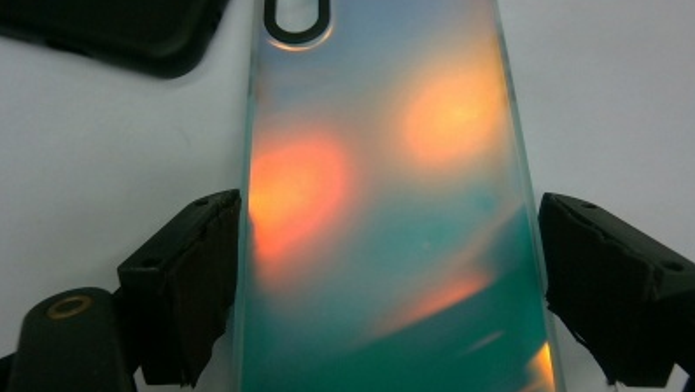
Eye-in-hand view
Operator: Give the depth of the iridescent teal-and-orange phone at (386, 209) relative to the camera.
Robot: 3.7 in
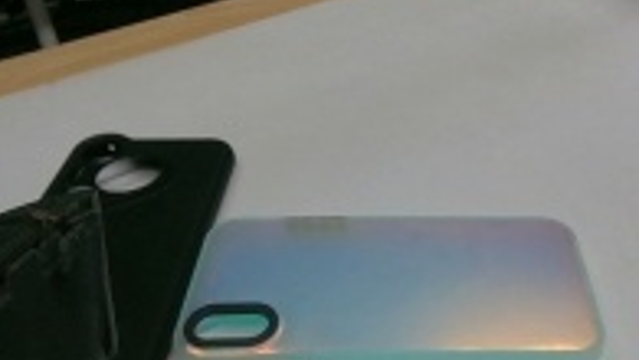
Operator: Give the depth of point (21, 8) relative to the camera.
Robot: 72.6 in
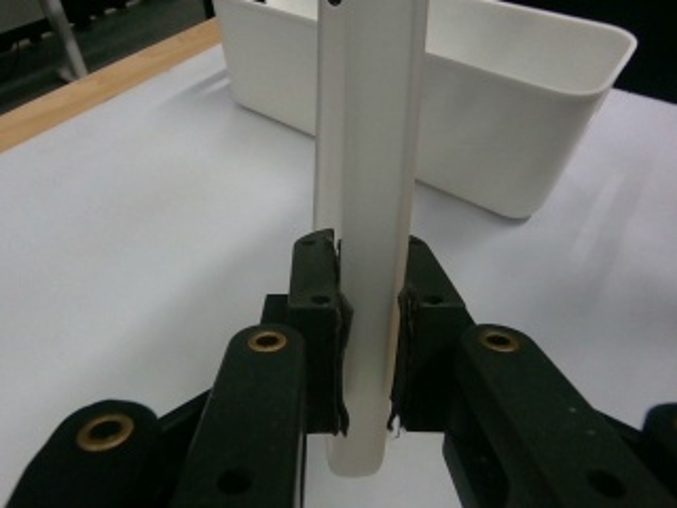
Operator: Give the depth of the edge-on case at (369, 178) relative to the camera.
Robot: 2.8 in
